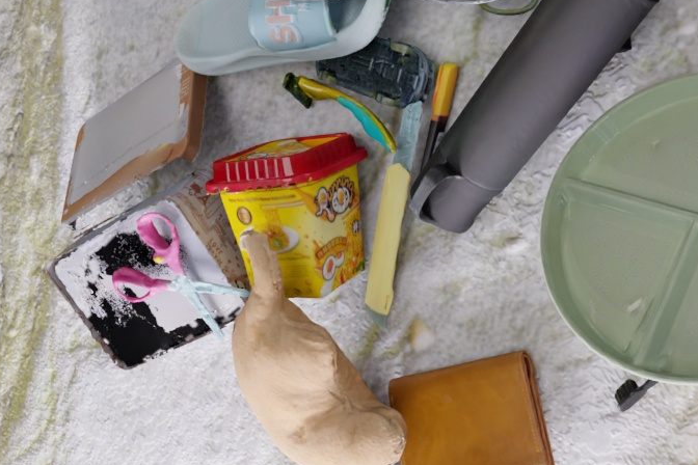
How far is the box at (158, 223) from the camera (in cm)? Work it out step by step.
Opposite edges: (111, 103), (164, 353)
Actual span across the view: about 23.9 cm
Apparent span = sqrt((164 - 111)^2 + (353 - 103)^2) = 256 px
Focal length: about 950 px
Depth = focal length * actual span / apparent span = 950 * 23.9 / 256 = 88.7 cm
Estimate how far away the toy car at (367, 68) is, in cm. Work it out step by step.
Opposite edges: (317, 61), (423, 101)
Actual span across the view: about 9.7 cm
Apparent span = sqrt((423 - 317)^2 + (101 - 61)^2) = 113 px
Depth = focal length * actual span / apparent span = 950 * 9.7 / 113 = 81.5 cm
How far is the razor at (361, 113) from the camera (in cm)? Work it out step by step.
Opposite edges: (283, 82), (395, 142)
Actual span across the view: about 10.9 cm
Apparent span = sqrt((395 - 283)^2 + (142 - 82)^2) = 127 px
Depth = focal length * actual span / apparent span = 950 * 10.9 / 127 = 81.5 cm
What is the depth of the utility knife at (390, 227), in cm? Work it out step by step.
Opposite edges: (409, 104), (374, 320)
Actual span across the view: about 18.5 cm
Apparent span = sqrt((409 - 374)^2 + (320 - 104)^2) = 219 px
Depth = focal length * actual span / apparent span = 950 * 18.5 / 219 = 80.3 cm
